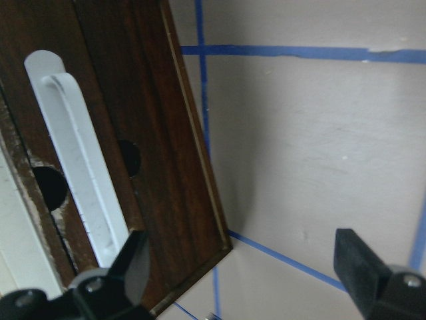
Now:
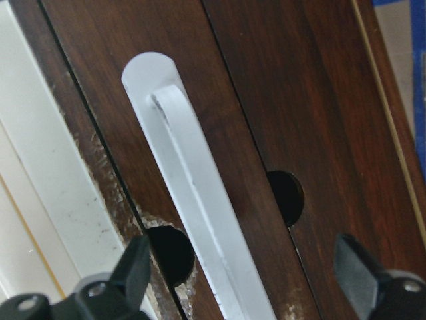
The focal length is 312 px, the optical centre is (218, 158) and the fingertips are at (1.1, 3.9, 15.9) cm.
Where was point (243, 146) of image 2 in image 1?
[103, 121]
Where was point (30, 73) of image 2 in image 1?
out of view
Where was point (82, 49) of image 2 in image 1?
out of view
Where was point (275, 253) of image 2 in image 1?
[121, 192]
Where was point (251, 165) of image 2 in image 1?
[108, 133]
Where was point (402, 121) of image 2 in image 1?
[197, 122]
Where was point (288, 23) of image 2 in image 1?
[134, 53]
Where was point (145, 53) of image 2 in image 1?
[42, 50]
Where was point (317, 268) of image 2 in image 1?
[148, 204]
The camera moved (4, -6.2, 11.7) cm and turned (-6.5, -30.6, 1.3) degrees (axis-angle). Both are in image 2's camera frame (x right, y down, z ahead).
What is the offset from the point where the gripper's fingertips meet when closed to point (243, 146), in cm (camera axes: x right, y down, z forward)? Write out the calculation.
In image 1: (103, 121)
Lens distortion: small
With the camera's turn undone = (103, 121) rotated by (6.5, 30.6, -1.3) degrees = (274, 87)
Disparity in y = 87 - 146 = -59 px
Pixels from centre = 87 - 158 = -71 px
Depth = (focal length * move down - pixels from centre * move ahead) / disparity = (312 * (-6.2) - (-71) * 11.7) / (-59) = (-1934.4 - (-830.7)) / (-59) = -1103.7 / (-59) = 18.7 cm
Right of the camera = (x - centre x) * depth / focal length = (243 - 218) * 18.7 / 312 = 1.5 cm
Down from the camera = (y - centre y) * depth / focal length = (146 - 158) * 18.7 / 312 = -0.7 cm
From the fingertips = (right, down, depth) - fingertips = (1.5, -0.7, 18.7) - (1.1, 3.9, 15.9) = (0.4, -4.6, 2.8) cm
If I closed now, would that point be between the fingertips? no
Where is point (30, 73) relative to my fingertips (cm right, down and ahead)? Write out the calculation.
In image 1: out of view, so can't triangulate
Estimated depth: about 15.8 cm
Right of the camera = (x - centre x) * depth / focal length = (30 - 218) * 15.8 / 312 = -9.5 cm
Down from the camera = (y - centre y) * depth / focal length = (73 - 158) * 15.8 / 312 = -4.3 cm
From the fingertips = (right, down, depth) - fingertips = (-9.5, -4.3, 15.8) - (1.1, 3.9, 15.9) = (-10.6, -8.2, -0.1) cm
If I closed now, would that point be between the fingertips? no
